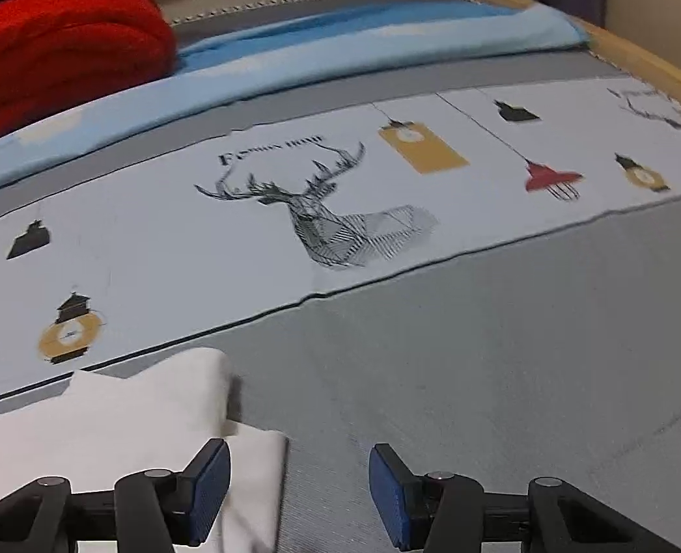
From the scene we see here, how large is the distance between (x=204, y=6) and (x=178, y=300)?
44.32 inches

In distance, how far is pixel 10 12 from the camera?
60.8 cm

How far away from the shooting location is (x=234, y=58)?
841mm

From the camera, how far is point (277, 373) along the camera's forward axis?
12.39 inches

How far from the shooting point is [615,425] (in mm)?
265

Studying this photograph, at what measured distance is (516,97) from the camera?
25.26 inches

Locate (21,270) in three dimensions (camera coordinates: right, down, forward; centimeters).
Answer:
(-33.1, -1.6, 43.2)

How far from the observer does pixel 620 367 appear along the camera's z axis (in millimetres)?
297

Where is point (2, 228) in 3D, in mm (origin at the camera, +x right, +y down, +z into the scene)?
(-417, -75, 502)

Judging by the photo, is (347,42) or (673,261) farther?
(347,42)

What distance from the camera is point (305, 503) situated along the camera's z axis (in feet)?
0.806

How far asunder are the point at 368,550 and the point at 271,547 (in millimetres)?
52

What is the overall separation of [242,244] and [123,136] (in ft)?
1.165

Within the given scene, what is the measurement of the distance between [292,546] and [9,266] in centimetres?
42.7

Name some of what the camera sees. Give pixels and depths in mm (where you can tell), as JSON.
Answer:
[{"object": "bulky red knitted blanket", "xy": [32, 52], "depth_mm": 641}, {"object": "deer-and-lantern printed band", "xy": [318, 215]}, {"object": "patterned bedspread", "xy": [533, 371], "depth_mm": 301}]

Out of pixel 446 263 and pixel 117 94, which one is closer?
pixel 446 263

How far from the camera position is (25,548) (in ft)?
0.177

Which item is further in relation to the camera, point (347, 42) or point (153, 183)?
point (347, 42)
